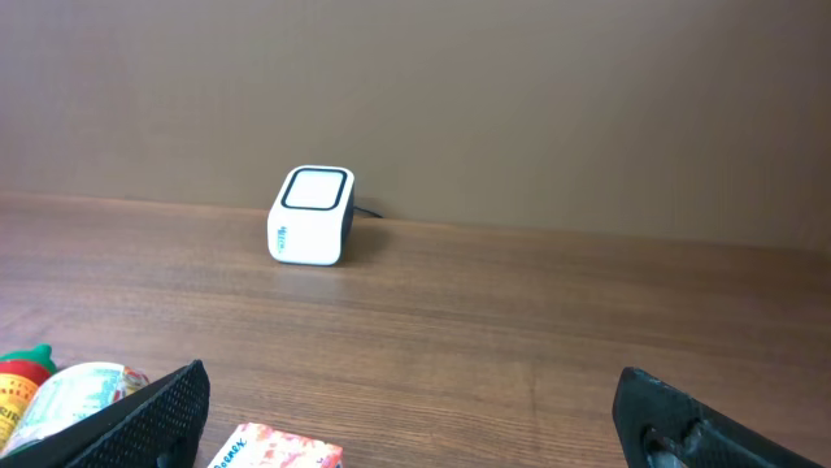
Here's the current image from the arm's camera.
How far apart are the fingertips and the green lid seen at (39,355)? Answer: 354 millimeters.
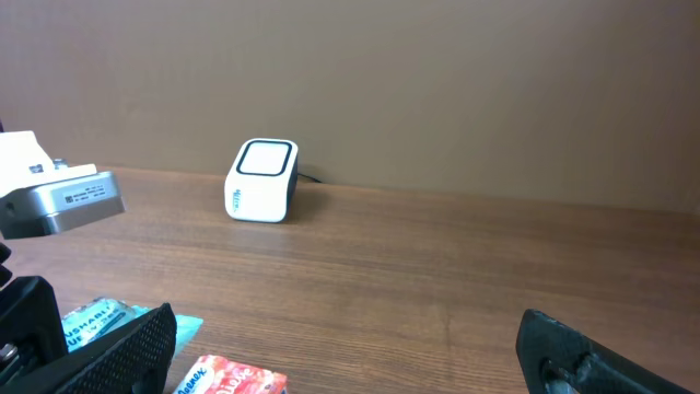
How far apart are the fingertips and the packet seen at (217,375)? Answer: 209 millimeters.
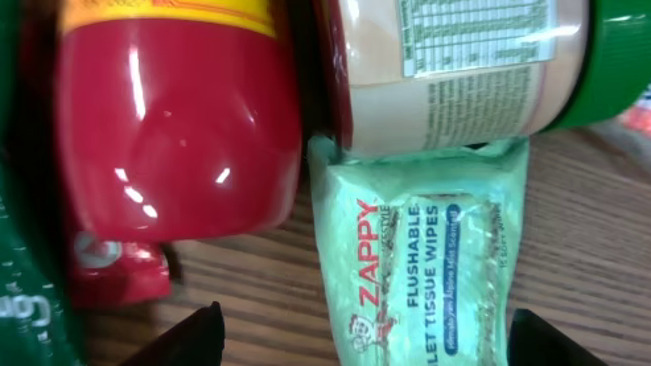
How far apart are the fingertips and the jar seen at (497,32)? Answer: 73 millimeters.
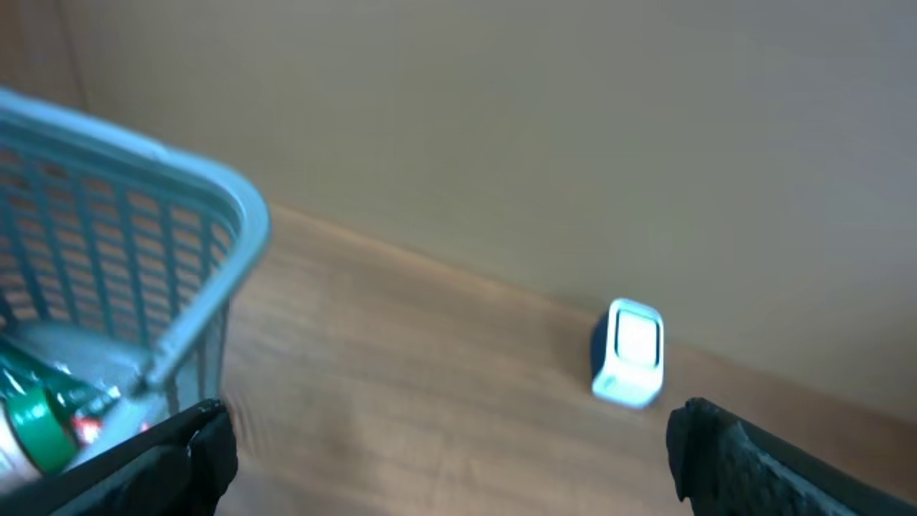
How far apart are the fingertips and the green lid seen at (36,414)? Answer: 446 millimeters.
